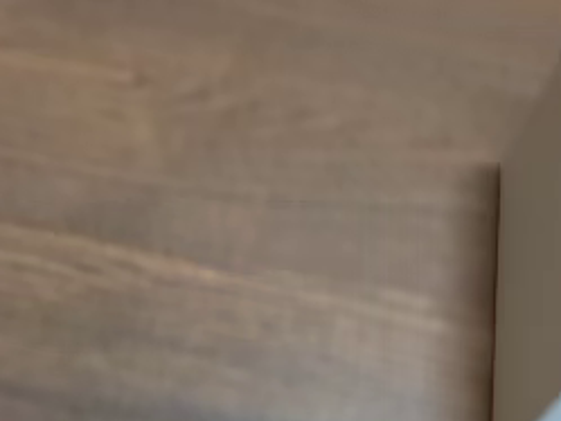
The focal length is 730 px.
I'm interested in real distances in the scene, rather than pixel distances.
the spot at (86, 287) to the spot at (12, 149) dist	3.5 inches
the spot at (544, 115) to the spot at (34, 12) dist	11.6 inches
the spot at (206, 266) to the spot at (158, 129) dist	3.6 inches
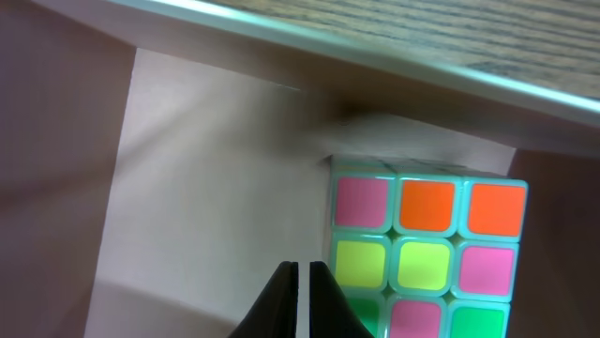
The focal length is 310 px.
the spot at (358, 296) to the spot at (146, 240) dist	4.6 inches
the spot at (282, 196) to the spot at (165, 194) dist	2.4 inches
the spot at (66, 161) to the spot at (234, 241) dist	3.2 inches
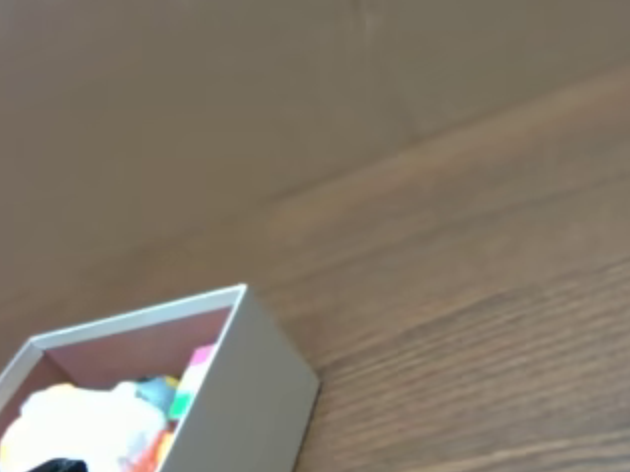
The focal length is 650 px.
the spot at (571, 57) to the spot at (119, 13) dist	16.0 inches
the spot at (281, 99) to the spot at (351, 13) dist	4.2 inches
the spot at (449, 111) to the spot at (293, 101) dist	5.9 inches
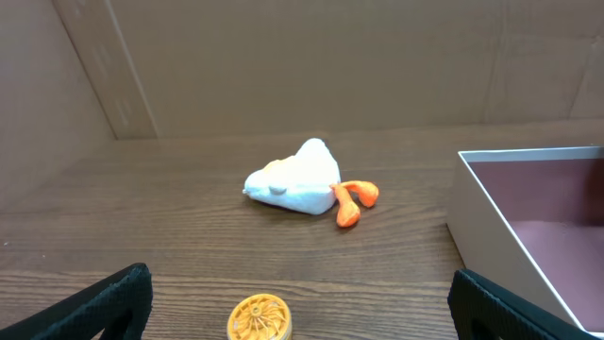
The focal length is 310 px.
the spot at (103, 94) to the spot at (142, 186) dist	11.1 inches
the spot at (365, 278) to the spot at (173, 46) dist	20.8 inches
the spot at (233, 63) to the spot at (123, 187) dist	11.4 inches
